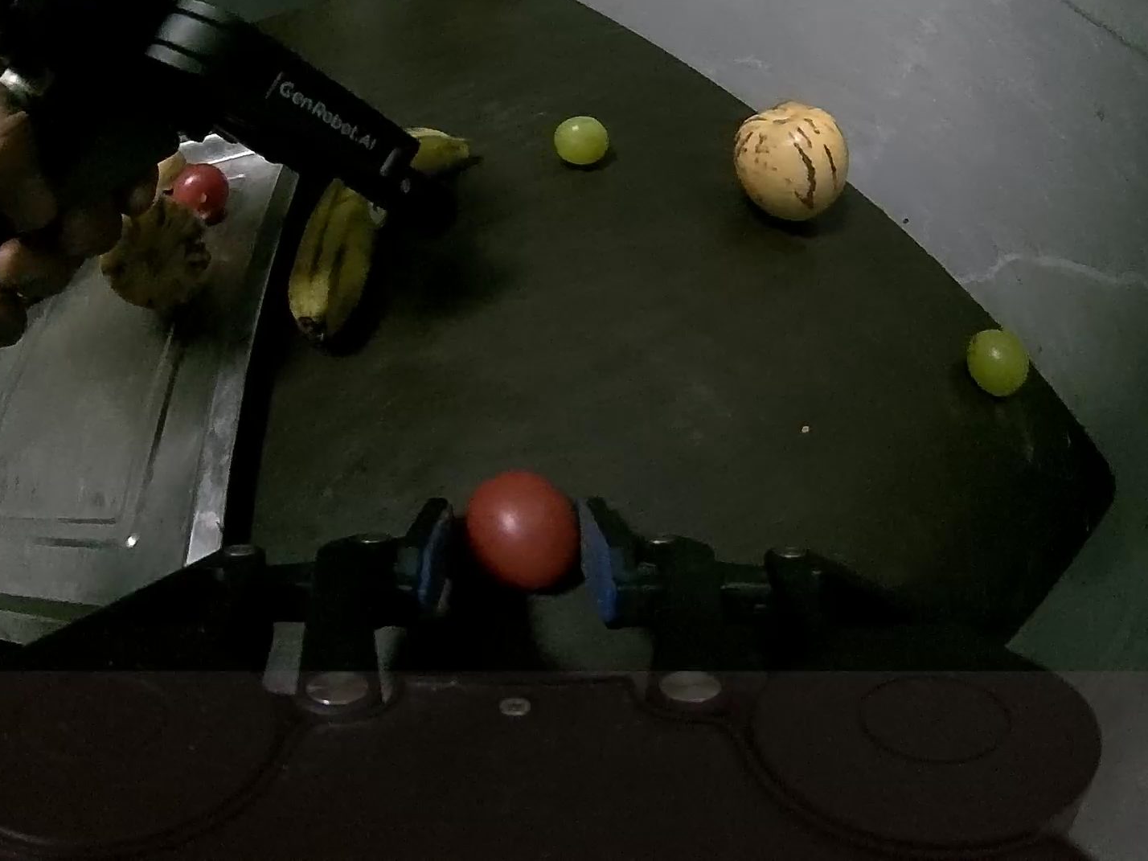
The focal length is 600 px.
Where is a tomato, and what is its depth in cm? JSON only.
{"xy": [523, 532], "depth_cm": 13.7}
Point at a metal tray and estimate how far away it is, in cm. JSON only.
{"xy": [67, 474], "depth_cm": 19.5}
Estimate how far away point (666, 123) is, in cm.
30.7
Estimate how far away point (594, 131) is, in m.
0.268
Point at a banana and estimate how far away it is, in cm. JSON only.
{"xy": [443, 151], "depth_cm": 24.9}
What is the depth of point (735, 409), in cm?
19.5
